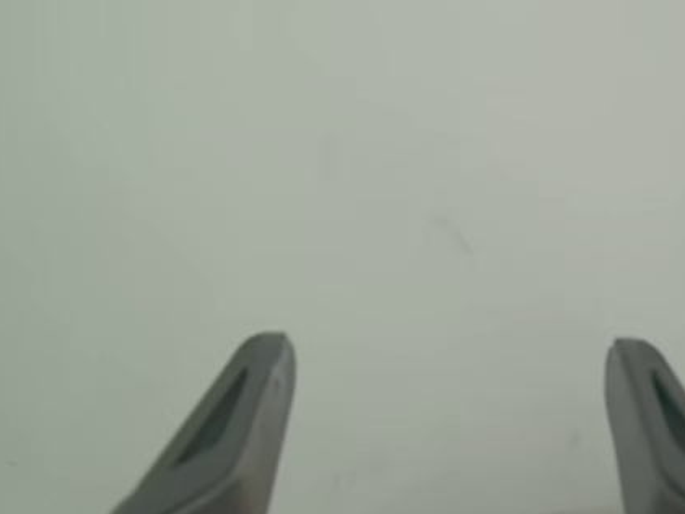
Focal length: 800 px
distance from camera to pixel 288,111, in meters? It's roughly 0.625 meters from the lens.
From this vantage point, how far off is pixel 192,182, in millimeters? I'd say 644 millimeters.
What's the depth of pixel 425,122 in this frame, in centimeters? About 62.0 centimeters from the camera.
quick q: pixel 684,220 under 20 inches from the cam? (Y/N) N.
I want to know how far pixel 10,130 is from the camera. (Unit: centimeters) 64.1 centimeters.
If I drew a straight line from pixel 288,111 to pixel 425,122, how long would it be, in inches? They're about 4.1 inches apart.
